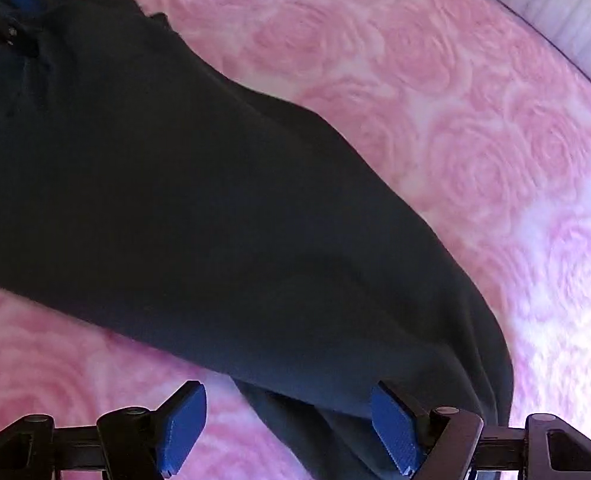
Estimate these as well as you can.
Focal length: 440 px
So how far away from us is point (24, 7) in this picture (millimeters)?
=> 306 millimeters
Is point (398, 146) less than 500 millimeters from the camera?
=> yes
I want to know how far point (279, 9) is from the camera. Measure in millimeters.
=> 363 millimeters
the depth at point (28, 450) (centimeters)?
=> 7.0 centimeters
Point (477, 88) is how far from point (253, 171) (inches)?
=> 9.5 inches
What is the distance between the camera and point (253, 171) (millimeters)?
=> 285 millimeters
